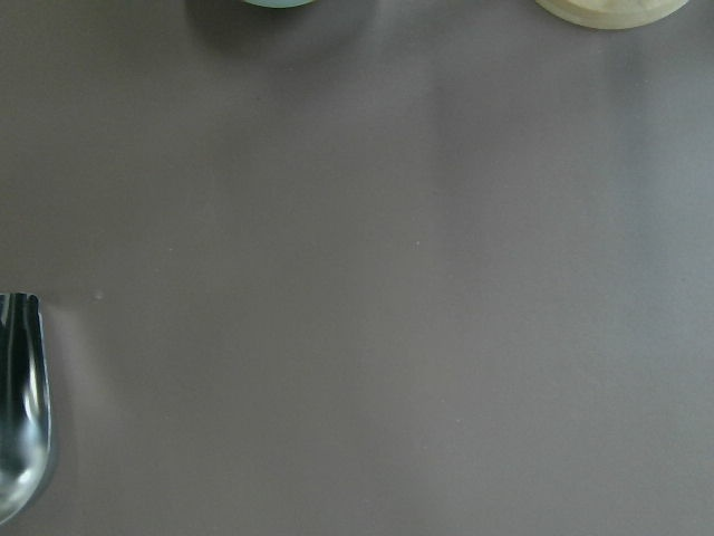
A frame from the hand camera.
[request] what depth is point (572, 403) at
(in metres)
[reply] 0.332 metres
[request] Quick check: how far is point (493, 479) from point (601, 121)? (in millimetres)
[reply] 241 millimetres
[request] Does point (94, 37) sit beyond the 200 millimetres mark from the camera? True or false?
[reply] True
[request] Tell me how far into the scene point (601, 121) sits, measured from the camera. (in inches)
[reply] 13.0 inches
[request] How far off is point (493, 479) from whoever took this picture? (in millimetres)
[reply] 335 millimetres
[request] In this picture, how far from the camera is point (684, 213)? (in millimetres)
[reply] 328 millimetres
